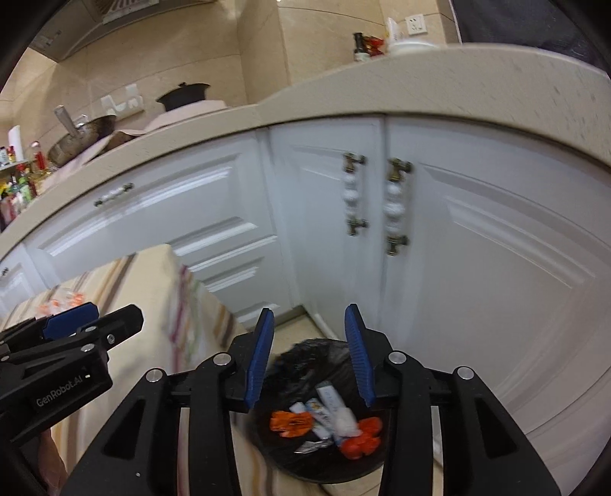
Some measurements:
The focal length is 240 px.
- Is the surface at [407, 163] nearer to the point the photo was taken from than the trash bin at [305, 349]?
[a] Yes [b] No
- [a]
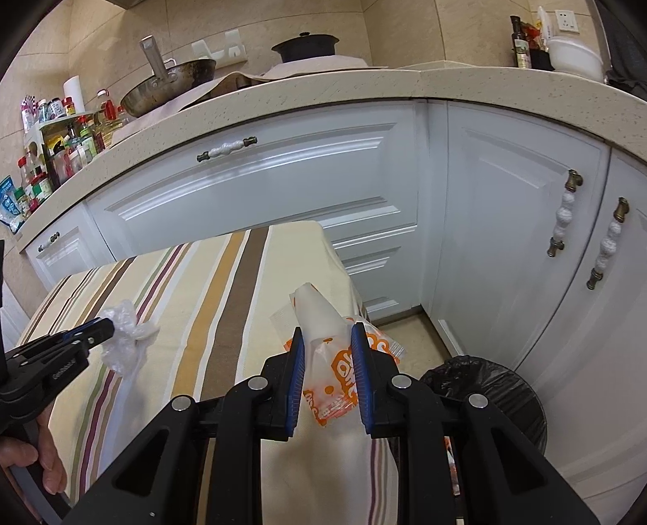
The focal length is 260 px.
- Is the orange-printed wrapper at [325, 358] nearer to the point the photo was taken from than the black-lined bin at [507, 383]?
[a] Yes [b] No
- [a]
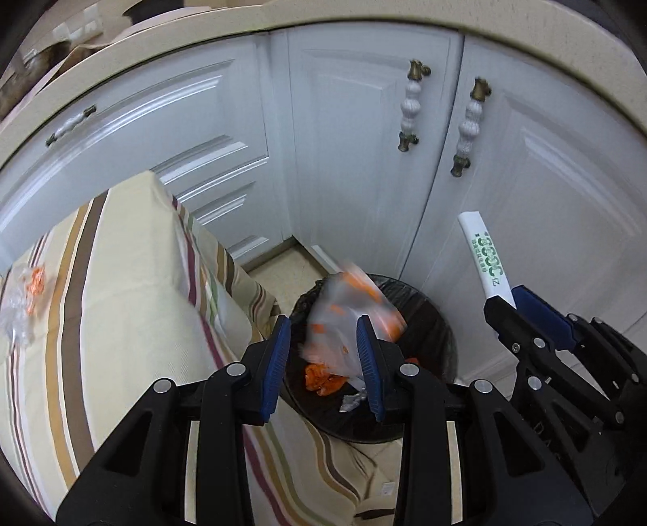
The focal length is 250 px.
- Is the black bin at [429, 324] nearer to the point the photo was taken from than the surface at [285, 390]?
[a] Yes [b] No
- [b]
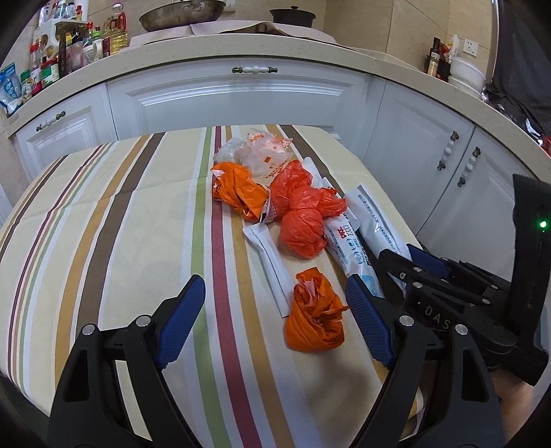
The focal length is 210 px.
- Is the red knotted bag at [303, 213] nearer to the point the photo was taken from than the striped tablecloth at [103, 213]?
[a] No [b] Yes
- [b]
